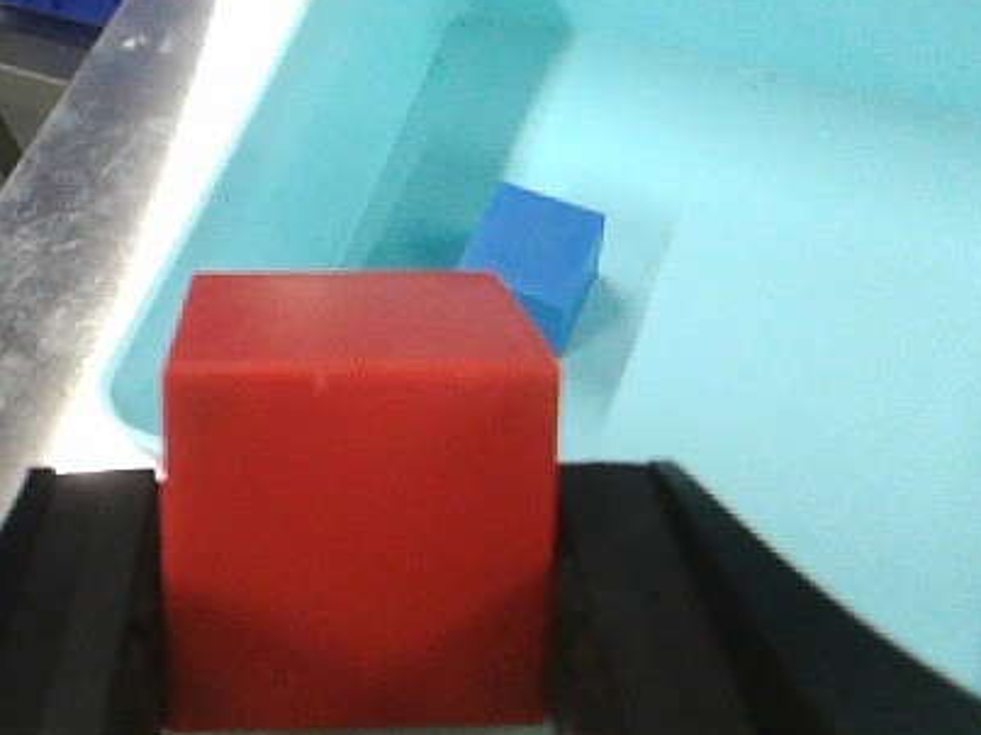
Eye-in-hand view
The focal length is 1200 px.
1. Set the gripper width for the red cube near (361, 492): how wide is it?
Around 0.034 m across.
2. When you look at this photo, can you tell me which of the two, the red cube near (361, 492) or the small blue cube near (539, 256), is positioned farther away from the camera that took it?
My answer is the small blue cube.
